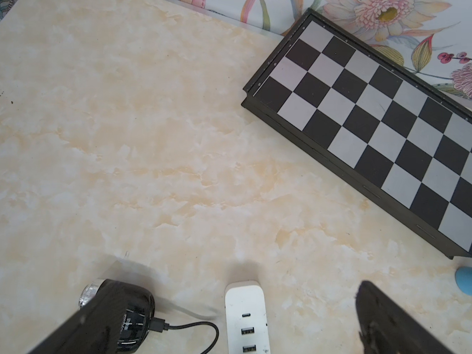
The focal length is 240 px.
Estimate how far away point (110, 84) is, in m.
0.33
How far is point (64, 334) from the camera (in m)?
0.07
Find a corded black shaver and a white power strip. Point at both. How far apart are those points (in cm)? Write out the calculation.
Corded black shaver: at (136, 307), depth ≈ 22.9 cm
White power strip: at (245, 322), depth ≈ 23.4 cm
Gap across the image ≈ 10.6 cm
Depth gap = 23.4 - 22.9 = 0.5 cm
Distance = √(gap across the image² + depth gap²) = √(10.6² + 0.5²) = 10.6 cm
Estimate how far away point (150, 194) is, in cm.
28.8
